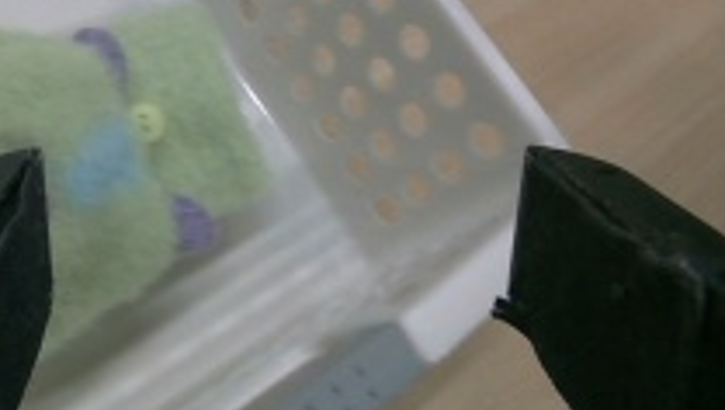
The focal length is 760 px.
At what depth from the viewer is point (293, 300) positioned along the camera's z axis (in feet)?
0.746

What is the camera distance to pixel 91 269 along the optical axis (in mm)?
157

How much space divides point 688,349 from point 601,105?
0.261 meters

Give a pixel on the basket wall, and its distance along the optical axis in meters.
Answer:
(324,19), 0.215 meters

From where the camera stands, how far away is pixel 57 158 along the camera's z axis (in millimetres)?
150

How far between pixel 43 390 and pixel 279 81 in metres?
0.116

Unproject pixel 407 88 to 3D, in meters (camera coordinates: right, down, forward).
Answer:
(0.011, -0.031, 0.206)

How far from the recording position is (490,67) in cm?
18.7

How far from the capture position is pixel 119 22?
0.187 metres

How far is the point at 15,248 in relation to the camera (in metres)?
0.083

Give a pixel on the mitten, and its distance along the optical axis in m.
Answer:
[15, 123], 0.144 m

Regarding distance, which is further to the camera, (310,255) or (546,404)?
(546,404)

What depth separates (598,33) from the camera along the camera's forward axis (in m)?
0.339

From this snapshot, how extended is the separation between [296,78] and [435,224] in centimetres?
6.2

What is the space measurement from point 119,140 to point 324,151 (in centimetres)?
8.5

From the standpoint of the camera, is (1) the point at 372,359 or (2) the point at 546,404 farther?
(2) the point at 546,404

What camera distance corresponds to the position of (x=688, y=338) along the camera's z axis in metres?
0.075

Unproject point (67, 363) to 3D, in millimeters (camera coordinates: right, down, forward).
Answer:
(-77, 42, 190)
